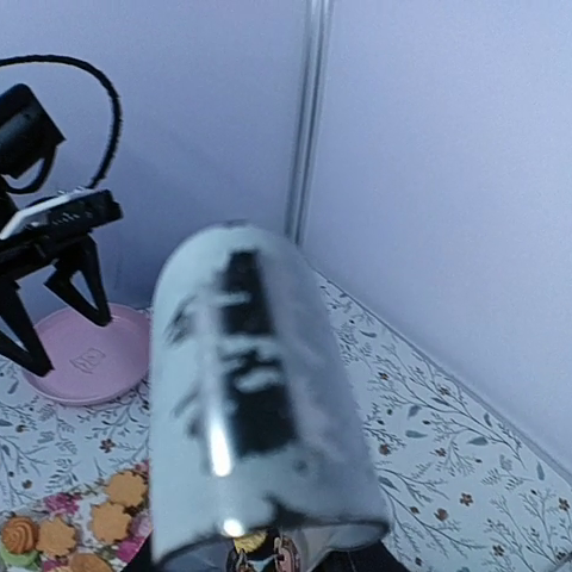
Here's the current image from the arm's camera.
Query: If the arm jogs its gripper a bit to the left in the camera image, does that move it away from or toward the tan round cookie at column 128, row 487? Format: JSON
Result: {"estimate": "toward"}
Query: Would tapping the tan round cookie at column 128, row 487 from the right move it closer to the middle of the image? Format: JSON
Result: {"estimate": "no"}
